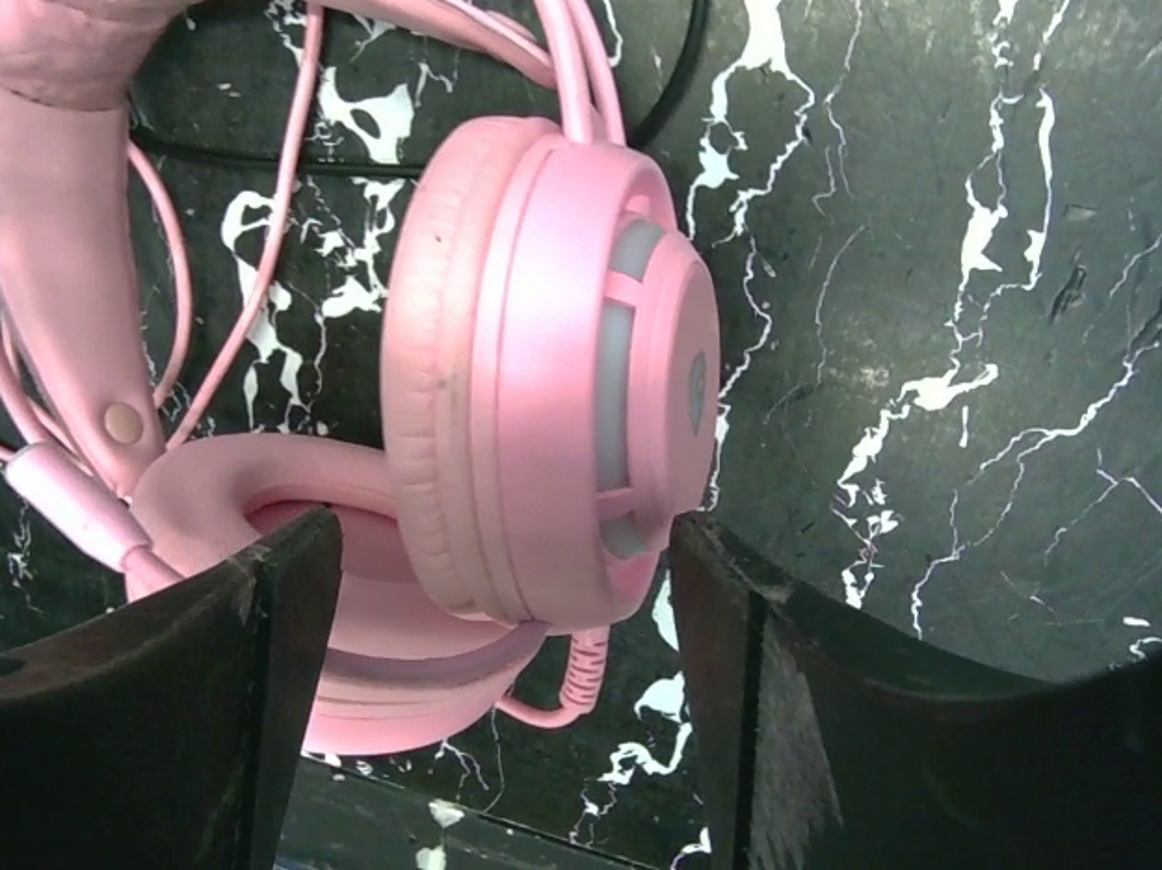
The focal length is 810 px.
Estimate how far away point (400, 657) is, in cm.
16.4
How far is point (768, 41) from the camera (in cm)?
18.7
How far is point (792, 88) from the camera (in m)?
0.19
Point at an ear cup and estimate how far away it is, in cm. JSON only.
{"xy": [445, 238], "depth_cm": 13.2}
